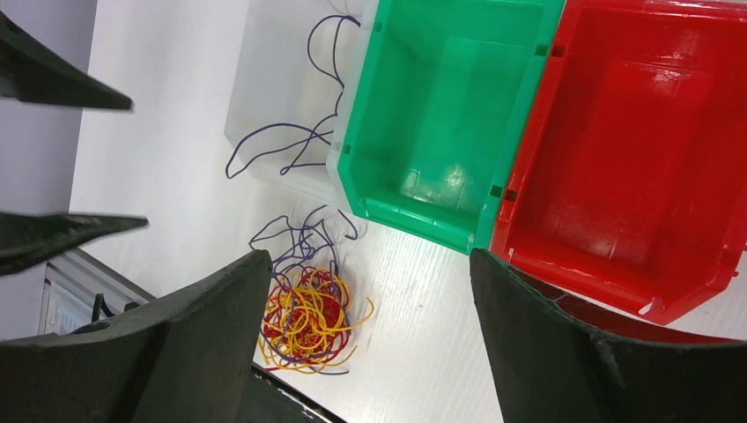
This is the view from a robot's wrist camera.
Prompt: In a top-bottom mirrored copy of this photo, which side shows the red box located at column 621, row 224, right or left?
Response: Right

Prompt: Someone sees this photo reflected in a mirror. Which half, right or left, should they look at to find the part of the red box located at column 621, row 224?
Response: Left

